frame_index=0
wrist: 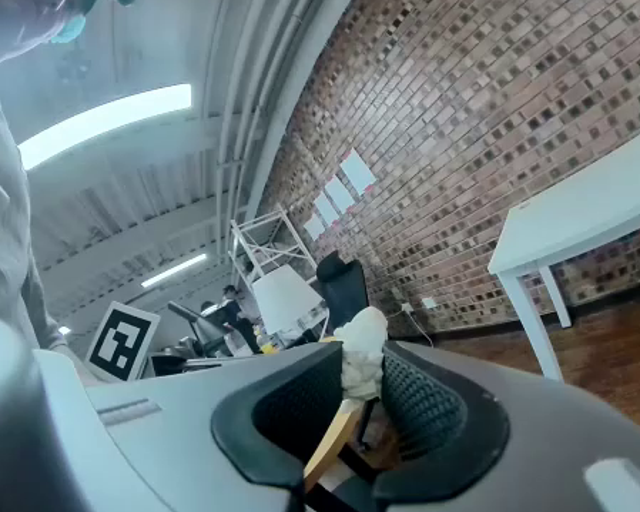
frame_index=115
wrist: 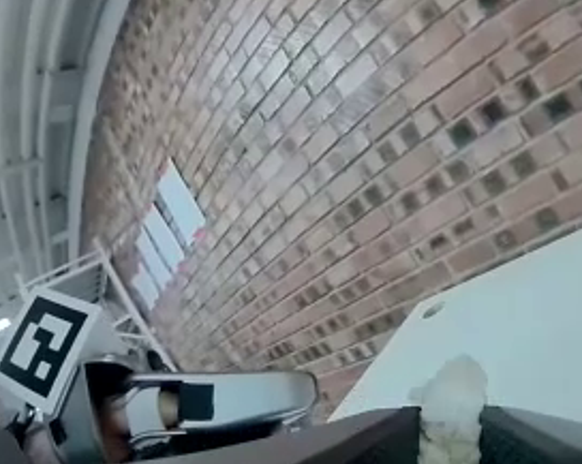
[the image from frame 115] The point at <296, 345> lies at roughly 1.2 m from the camera.
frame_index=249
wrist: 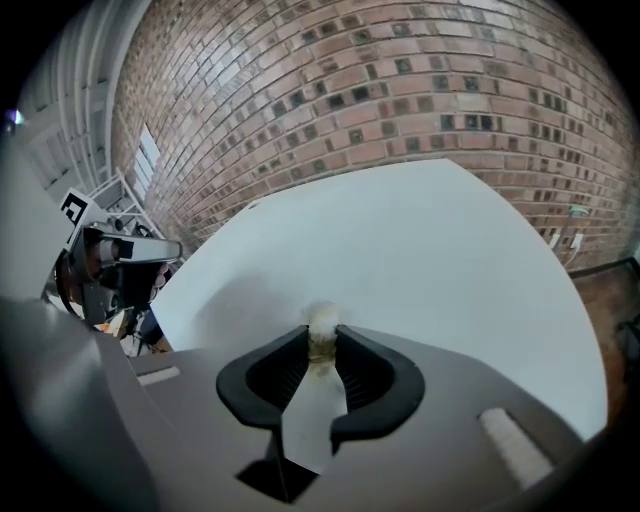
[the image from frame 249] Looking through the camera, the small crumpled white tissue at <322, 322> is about 0.1 m away.
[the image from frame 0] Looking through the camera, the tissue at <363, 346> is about 0.1 m away.
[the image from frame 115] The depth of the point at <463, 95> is 0.5 m.
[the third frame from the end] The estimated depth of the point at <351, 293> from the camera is 1.4 m.
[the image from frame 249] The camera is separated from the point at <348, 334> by 0.1 m.
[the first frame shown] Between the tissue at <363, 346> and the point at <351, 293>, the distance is 1.4 m.
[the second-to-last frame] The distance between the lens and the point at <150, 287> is 2.0 m.
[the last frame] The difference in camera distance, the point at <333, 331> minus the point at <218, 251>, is -0.3 m.
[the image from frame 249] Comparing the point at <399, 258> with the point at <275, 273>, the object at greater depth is the point at <275, 273>.
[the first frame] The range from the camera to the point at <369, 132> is 1.3 m.
